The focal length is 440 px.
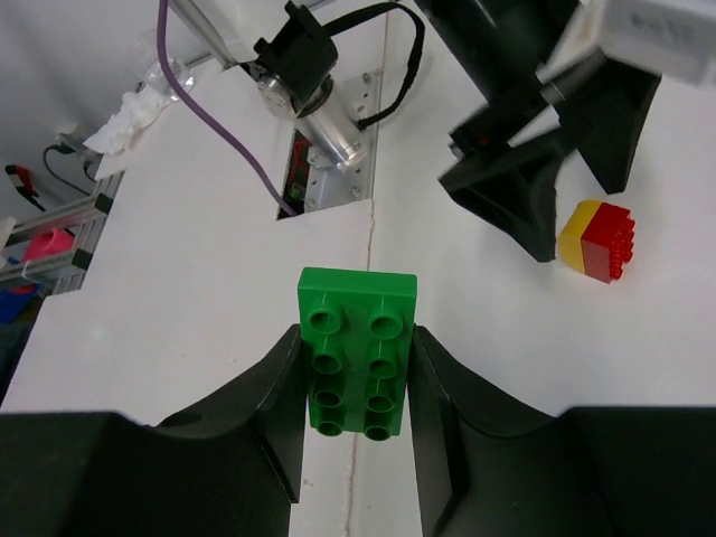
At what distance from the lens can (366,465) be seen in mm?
365

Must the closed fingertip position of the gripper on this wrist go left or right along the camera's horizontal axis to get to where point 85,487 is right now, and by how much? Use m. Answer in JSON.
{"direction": "left", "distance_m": 0.019}

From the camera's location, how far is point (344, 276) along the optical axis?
0.120 meters

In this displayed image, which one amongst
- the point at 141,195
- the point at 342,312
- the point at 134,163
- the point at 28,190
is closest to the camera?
the point at 342,312

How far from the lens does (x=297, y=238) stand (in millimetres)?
510

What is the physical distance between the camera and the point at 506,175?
0.731 ft

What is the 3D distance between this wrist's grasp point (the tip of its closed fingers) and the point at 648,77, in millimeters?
199

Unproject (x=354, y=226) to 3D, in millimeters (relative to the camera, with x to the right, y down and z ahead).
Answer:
(-13, -51, 478)

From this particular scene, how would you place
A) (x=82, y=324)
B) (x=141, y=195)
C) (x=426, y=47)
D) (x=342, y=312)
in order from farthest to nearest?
(x=141, y=195)
(x=82, y=324)
(x=426, y=47)
(x=342, y=312)

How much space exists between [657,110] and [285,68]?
13.09 inches

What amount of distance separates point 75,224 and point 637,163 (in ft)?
2.759

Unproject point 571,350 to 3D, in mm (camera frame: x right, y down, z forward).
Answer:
(155, 58, 330)

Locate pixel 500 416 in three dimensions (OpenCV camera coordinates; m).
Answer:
(0.023, 0.024, 0.074)

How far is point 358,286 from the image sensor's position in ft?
0.383

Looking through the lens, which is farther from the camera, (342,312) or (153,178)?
(153,178)

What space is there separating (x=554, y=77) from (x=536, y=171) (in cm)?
4.1

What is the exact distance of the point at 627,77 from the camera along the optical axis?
225 mm

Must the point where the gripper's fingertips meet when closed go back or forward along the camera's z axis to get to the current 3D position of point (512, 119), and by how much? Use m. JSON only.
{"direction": "forward", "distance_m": 0.066}

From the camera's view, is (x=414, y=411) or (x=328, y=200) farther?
(x=328, y=200)

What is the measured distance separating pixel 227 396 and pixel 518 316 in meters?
0.312

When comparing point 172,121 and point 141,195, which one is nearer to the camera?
point 141,195

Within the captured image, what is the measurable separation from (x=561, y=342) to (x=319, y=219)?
0.946ft

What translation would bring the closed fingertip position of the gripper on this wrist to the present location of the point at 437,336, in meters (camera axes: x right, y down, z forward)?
(0.065, 0.033, 0.235)

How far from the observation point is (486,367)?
0.355 meters

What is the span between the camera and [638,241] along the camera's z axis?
0.341m

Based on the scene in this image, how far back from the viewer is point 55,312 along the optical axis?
0.689m

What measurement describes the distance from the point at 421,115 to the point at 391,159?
2.53 inches
